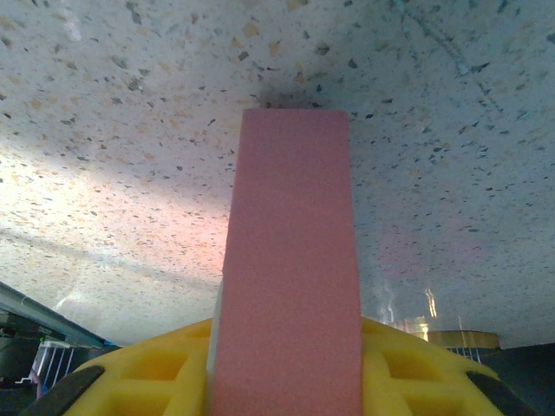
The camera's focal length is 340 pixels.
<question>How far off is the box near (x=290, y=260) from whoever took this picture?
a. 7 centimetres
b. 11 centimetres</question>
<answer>a</answer>
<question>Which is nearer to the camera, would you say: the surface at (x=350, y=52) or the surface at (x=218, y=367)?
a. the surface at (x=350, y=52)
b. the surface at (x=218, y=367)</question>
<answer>b</answer>
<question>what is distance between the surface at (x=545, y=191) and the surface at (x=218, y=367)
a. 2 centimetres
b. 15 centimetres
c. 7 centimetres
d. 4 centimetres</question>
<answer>b</answer>
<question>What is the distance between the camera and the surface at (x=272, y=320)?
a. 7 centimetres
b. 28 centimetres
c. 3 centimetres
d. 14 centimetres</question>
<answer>a</answer>
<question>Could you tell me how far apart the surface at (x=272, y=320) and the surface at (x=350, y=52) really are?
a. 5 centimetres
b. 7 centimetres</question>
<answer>b</answer>
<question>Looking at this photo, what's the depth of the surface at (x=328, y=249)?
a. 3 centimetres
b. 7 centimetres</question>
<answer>b</answer>
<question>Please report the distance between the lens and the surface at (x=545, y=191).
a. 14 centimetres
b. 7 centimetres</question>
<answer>a</answer>
